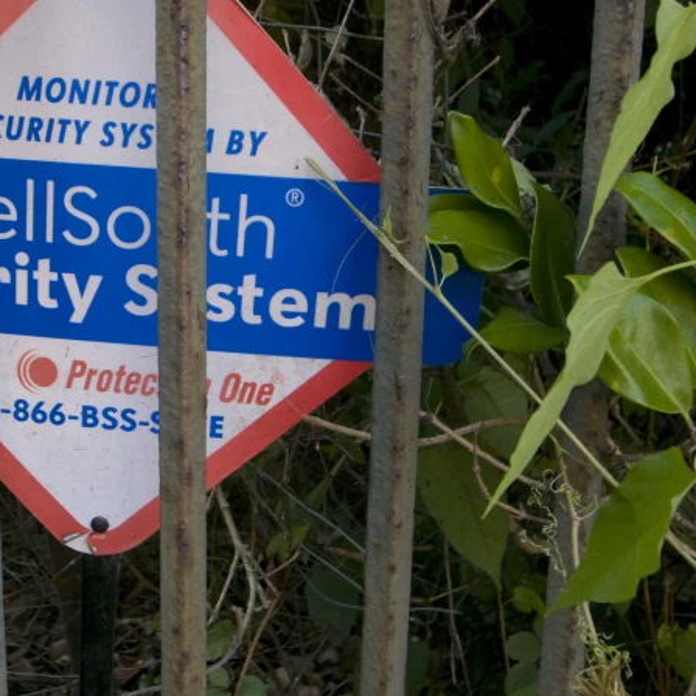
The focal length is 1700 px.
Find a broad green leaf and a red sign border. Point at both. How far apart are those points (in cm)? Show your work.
Broad green leaf: pixel (577, 359), depth ≈ 57.3 cm
Red sign border: pixel (291, 100), depth ≈ 68.6 cm
Offset across the image ≈ 13.8 cm
Depth offset = 68.6 − 57.3 = 11.3 cm
Distance = √(offset across the image² + depth offset²) = √(13.8² + 11.3²) = 17.8 cm
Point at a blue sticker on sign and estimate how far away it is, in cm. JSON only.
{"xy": [111, 254], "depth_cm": 71.1}
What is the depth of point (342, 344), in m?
0.704
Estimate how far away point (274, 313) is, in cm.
70.5
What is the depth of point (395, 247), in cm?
65.4
